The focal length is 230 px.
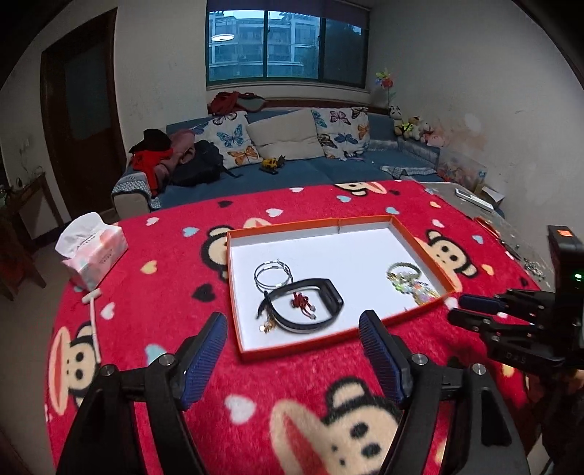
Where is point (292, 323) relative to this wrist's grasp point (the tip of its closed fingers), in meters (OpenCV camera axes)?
(0.001, 0.040, 0.104)

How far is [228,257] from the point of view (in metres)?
0.288

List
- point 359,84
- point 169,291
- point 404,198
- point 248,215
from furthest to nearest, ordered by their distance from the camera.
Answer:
point 359,84, point 404,198, point 248,215, point 169,291

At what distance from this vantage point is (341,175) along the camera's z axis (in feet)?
4.711

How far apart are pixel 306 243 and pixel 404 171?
1531 mm

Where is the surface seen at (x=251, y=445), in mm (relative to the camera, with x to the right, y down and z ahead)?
(-38, 177, 149)

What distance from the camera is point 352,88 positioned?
225.3 centimetres

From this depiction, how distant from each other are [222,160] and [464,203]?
4.368 feet

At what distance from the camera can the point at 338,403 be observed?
0.184m

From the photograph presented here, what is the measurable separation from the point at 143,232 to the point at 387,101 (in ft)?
9.616

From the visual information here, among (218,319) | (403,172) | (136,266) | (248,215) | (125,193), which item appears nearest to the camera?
(218,319)

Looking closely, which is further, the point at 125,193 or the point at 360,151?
the point at 360,151

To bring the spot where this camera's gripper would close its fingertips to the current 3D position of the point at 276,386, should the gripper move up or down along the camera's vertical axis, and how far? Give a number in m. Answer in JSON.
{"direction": "down", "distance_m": 0.098}

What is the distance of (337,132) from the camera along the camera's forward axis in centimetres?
170.9

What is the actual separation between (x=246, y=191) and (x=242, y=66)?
1878 mm

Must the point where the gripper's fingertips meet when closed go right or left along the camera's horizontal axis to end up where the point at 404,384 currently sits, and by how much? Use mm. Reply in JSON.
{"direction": "right", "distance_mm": 40}

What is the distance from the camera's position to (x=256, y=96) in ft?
5.288

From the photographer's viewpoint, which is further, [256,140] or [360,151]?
[360,151]

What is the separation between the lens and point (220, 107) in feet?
4.911

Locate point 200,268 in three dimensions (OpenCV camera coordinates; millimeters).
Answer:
(-137, 21, 316)

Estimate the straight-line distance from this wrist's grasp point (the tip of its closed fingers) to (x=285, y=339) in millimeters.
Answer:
124

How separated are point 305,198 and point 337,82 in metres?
2.829

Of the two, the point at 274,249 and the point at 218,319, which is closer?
the point at 218,319

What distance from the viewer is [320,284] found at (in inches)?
10.90

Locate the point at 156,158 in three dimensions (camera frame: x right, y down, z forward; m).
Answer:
(-0.832, -0.585, 1.095)

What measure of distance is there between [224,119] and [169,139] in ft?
1.496

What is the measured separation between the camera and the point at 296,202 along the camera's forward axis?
1.515 feet
